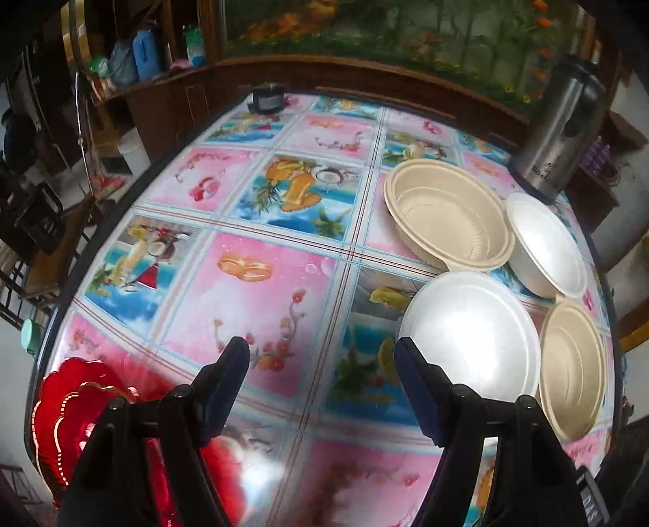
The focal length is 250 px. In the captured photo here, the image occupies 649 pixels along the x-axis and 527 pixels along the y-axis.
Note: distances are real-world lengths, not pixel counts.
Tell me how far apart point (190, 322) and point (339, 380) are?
12.9 cm

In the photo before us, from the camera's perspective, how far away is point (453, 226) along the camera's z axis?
0.25 meters

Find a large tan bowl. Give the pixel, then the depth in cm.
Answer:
(445, 211), 26.3 cm

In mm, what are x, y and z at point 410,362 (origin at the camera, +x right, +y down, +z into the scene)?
(37, 36, 95)

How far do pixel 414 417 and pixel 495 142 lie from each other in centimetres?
57.8

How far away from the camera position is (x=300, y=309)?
0.650 ft

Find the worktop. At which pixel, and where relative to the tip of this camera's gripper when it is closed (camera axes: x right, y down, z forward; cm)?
[252,291], offset (-5.8, -2.0, 7.4)

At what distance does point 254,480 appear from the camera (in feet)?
0.42

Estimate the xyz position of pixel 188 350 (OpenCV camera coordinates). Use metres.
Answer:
(-0.107, 0.061, 0.175)

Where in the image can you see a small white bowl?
(543, 242)

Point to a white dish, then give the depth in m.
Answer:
(470, 337), 0.173 m

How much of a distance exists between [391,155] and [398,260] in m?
0.18

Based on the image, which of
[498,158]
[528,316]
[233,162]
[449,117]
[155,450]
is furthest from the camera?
[449,117]

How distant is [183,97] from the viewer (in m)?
0.91

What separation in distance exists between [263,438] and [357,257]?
0.17 m

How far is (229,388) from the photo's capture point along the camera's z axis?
0.09m

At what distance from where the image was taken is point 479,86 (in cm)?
71.3

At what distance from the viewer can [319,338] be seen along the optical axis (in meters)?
0.19

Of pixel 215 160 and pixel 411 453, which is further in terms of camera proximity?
pixel 215 160

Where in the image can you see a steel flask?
[559, 133]

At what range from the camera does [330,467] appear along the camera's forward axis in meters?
0.14

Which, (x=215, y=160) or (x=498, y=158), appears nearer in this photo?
(x=215, y=160)
